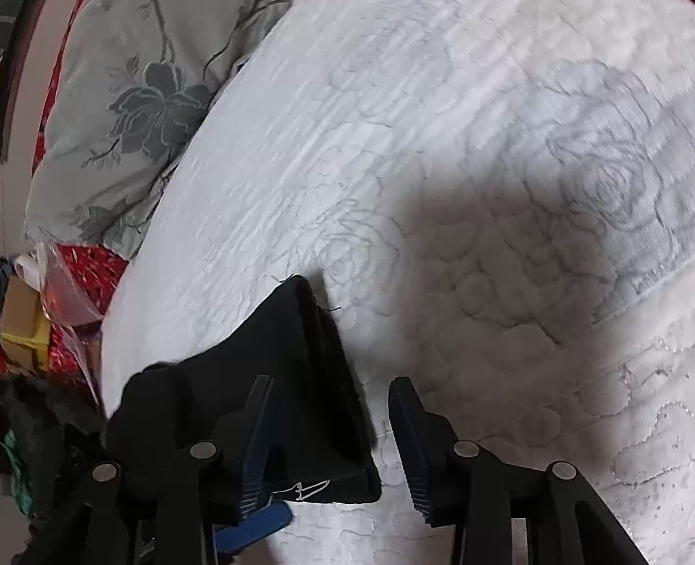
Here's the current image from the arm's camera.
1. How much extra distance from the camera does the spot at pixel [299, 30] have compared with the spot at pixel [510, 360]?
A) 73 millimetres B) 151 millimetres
B
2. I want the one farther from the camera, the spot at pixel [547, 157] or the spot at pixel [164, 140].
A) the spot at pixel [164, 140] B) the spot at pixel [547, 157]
A
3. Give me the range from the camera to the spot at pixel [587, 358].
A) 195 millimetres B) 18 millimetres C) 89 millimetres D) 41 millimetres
C
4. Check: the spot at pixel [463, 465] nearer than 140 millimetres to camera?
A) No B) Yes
B
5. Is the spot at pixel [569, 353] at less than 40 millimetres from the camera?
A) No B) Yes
A
